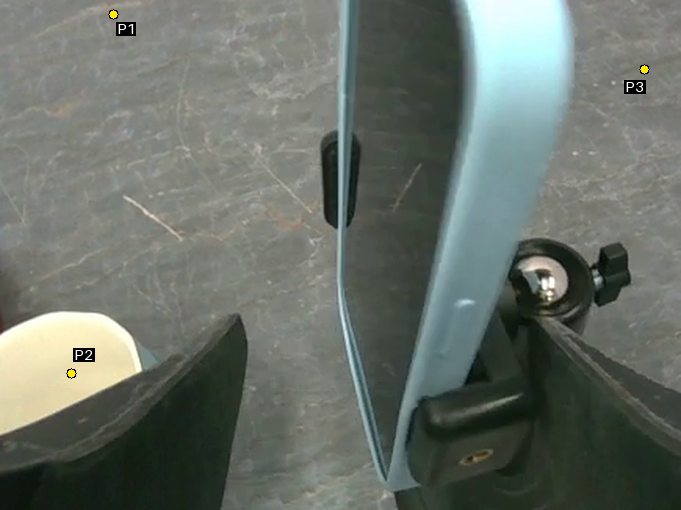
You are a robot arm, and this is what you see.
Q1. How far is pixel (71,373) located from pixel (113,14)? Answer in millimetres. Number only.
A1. 457

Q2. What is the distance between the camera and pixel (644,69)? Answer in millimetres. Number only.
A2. 431

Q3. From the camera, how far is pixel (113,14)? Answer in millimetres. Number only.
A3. 609

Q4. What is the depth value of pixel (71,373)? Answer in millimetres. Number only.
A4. 265

